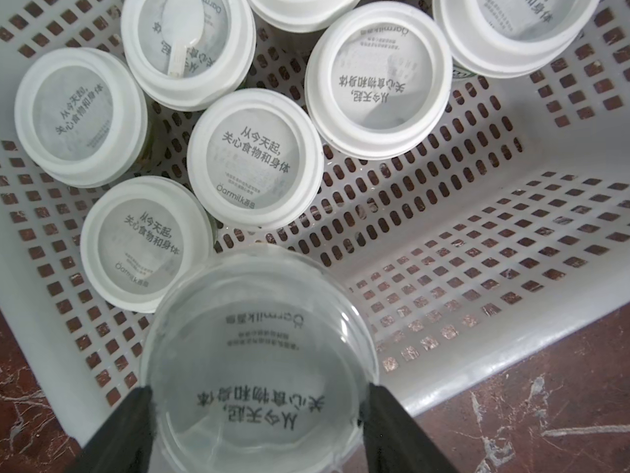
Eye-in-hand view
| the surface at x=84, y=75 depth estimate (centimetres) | 15.5 |
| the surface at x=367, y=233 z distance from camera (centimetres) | 25.9 |
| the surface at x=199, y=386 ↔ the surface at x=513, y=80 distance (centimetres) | 26.2 |
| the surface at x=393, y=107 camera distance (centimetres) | 17.5 |
